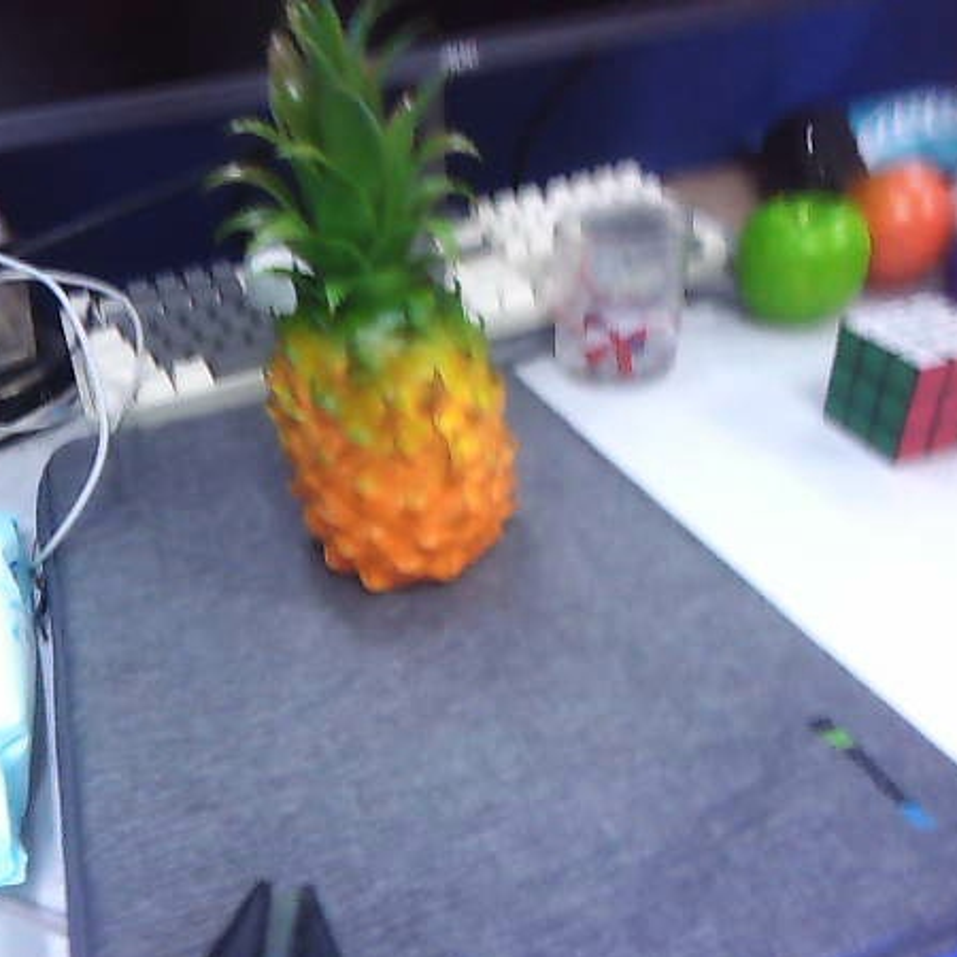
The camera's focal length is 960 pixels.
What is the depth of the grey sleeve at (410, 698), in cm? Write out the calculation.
Real span ≈ 29.5 cm
Edges: (60, 698), (879, 698)
Apparent span = 879 - 60 = 819 px
Distance = focal length · real span / apparent span = 960 · 29.5 / 819 = 34.6 cm
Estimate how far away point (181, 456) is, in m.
0.52
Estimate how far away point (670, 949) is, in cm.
26.1
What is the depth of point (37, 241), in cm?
57.4
